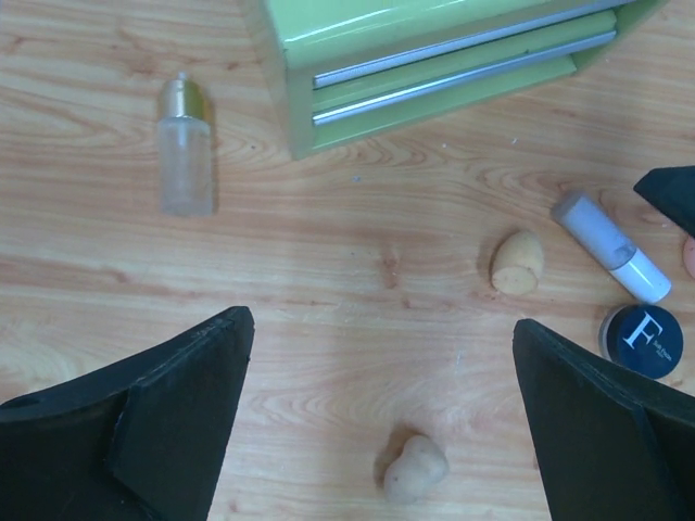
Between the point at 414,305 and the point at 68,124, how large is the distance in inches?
12.04

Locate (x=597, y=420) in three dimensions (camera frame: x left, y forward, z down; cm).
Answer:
(-4.8, 8.6, 3.1)

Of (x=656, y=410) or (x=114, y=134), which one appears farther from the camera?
(x=114, y=134)

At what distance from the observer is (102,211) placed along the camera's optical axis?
0.375m

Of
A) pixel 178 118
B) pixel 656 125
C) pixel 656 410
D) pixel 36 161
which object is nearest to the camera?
pixel 656 410

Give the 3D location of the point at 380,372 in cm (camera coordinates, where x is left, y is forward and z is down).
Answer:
(-2.8, 38.2, 9.2)

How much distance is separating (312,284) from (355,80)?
0.159 m

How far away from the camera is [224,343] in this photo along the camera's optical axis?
12.7 centimetres

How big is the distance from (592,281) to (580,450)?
352mm

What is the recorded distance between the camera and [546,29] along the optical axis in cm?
33.1

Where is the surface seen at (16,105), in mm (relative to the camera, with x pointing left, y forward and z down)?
(251, 376, -118)

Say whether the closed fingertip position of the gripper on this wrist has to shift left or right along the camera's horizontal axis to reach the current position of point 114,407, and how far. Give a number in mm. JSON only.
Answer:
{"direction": "left", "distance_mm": 49}

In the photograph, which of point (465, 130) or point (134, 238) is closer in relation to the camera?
point (134, 238)

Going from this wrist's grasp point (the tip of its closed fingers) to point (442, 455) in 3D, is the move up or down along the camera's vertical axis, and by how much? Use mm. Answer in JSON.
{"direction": "down", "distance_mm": 129}

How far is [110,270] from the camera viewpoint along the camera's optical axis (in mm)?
372

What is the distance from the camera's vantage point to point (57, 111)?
37.8cm

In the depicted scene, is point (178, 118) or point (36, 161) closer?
point (178, 118)

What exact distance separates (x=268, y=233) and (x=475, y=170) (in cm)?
18.3

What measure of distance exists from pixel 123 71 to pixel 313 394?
29.7 centimetres

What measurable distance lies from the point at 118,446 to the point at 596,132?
0.451 metres

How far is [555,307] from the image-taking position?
0.397m

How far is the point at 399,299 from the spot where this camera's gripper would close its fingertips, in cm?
24.1

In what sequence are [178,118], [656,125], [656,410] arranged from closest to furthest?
[656,410] < [178,118] < [656,125]

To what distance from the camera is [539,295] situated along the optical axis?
396mm

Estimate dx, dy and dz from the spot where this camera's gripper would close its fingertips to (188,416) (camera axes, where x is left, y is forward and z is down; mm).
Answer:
(46, -43, 14)

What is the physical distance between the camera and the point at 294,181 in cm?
38.8

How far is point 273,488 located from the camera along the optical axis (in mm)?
368
